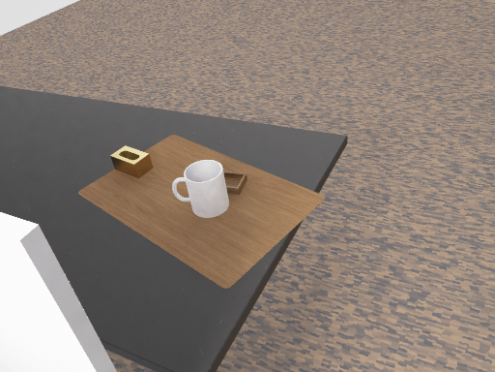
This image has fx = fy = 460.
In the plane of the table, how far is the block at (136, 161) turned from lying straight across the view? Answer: Approximately 36°.
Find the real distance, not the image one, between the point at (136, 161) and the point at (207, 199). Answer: Approximately 11.3 inches.
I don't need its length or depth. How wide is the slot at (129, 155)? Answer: Approximately 1.1 inches.
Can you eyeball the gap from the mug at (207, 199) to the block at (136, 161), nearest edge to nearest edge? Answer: Approximately 7.4 inches.
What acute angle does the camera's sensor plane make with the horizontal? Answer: Approximately 53°.
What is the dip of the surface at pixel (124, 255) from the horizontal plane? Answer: Approximately 0°.
